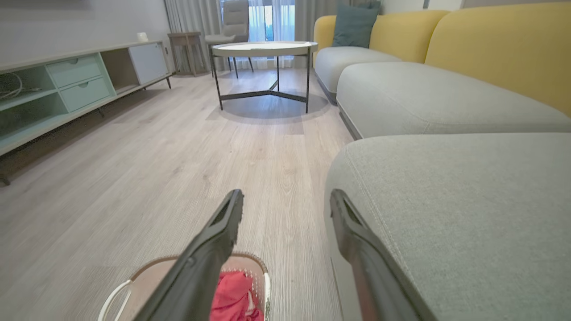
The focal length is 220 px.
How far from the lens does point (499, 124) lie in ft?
2.00

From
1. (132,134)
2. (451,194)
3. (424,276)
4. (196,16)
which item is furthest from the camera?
(196,16)

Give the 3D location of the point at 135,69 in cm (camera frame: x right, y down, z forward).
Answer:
(-135.5, -82.0, 196.5)

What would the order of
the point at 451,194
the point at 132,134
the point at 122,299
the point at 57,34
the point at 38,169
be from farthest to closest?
1. the point at 57,34
2. the point at 132,134
3. the point at 38,169
4. the point at 122,299
5. the point at 451,194

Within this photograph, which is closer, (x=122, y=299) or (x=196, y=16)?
(x=122, y=299)

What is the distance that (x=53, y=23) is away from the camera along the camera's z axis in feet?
5.98

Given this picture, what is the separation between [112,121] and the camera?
1757 millimetres

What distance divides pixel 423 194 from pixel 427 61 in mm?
1704

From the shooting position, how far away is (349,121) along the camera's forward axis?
1338 millimetres

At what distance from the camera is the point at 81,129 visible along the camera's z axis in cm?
163.7

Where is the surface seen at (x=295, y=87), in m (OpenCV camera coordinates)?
(0.114, -0.800, 2.435)

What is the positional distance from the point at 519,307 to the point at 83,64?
2.19 m

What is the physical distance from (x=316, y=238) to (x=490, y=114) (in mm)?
637

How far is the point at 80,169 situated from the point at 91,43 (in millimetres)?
1863

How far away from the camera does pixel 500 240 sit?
0.856ft

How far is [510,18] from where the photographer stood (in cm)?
101.4

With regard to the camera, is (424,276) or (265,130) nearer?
(424,276)

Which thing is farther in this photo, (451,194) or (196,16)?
(196,16)

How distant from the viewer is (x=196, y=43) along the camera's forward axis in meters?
3.40

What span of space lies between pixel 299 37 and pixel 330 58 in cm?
212.8

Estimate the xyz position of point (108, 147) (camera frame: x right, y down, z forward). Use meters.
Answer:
(-1.106, -0.077, 1.356)

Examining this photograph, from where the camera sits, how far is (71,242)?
733 mm

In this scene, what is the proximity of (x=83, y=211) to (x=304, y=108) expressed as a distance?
1.52m
